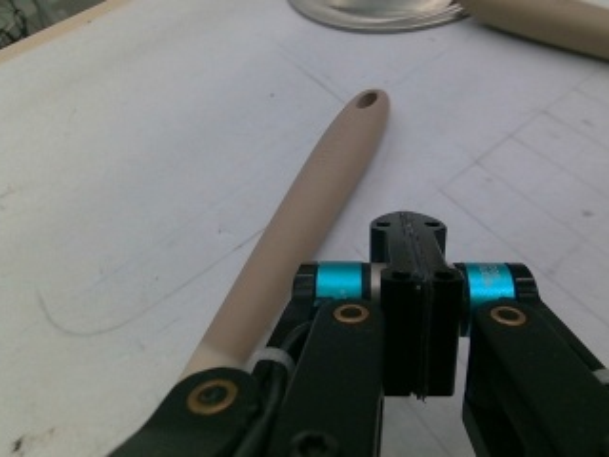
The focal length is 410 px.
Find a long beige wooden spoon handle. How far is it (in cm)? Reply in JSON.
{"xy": [333, 168], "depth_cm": 15.3}
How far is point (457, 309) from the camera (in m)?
0.07
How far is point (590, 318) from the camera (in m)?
0.12
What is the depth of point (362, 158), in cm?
16.0
